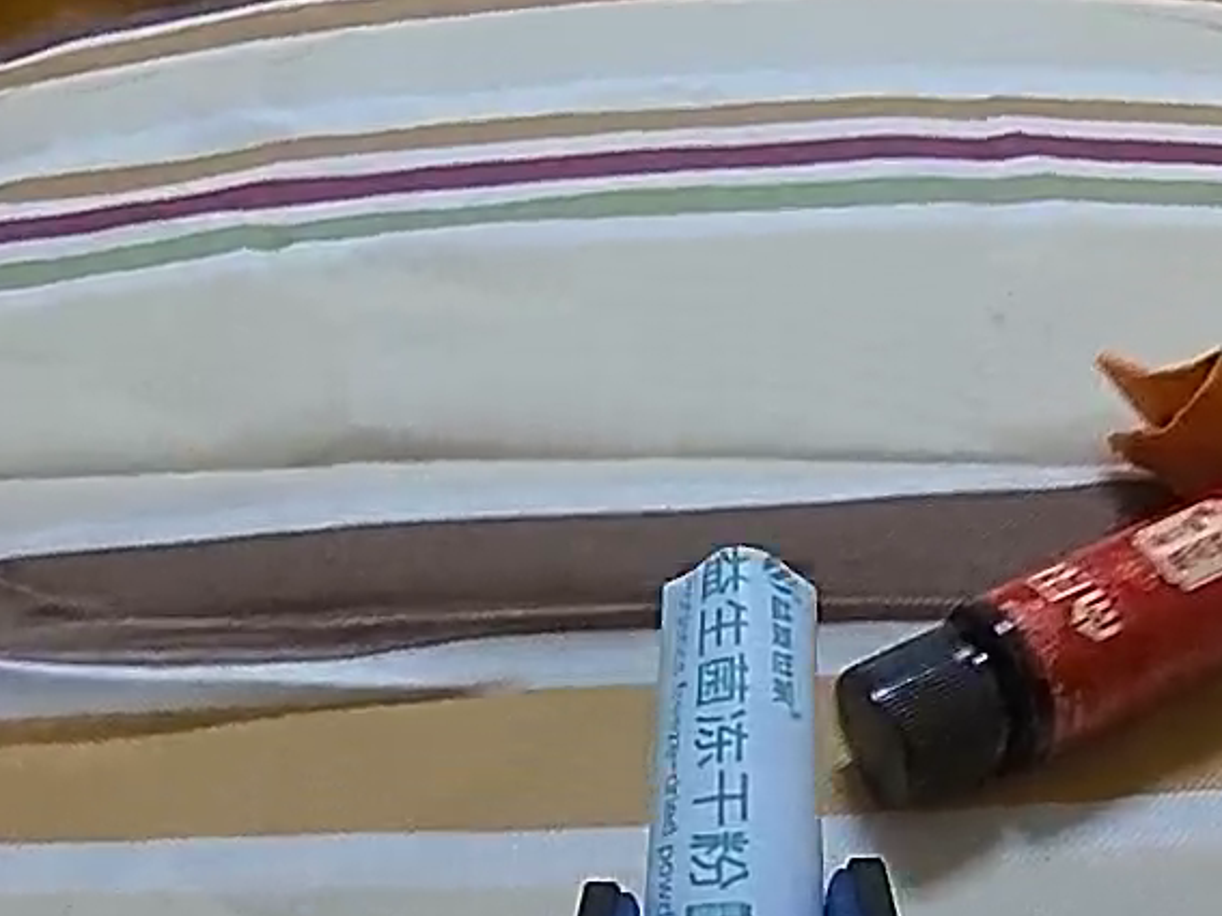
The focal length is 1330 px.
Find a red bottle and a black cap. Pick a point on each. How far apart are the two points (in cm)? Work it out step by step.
Red bottle: pixel (1052, 658), depth ≈ 16.1 cm
Black cap: pixel (921, 708), depth ≈ 16.1 cm
Gap in the image plane ≈ 1.8 cm
Depth gap = 16.1 − 16.1 = 0.0 cm
Straight-line distance = √(gap in the image plane² + depth gap²) = √(1.8² + 0.0²) = 1.8 cm
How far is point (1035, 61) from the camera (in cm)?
32.5
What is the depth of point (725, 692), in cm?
13.0
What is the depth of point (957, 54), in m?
0.326
